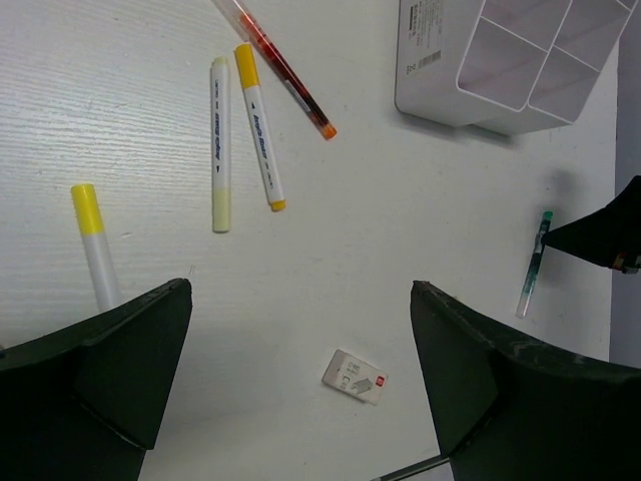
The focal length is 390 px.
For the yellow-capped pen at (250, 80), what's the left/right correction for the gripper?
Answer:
left by 4.2 centimeters
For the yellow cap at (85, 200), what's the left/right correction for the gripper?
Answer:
left by 13.3 centimeters
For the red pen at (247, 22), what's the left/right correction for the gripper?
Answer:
left by 4.5 centimeters
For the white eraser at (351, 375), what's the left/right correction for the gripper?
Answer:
right by 3.7 centimeters
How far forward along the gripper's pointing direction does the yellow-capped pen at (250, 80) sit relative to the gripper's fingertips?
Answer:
approx. 19.3 centimeters
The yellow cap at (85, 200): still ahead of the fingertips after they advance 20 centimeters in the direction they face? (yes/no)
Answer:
no
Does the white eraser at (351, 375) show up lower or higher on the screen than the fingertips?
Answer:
lower
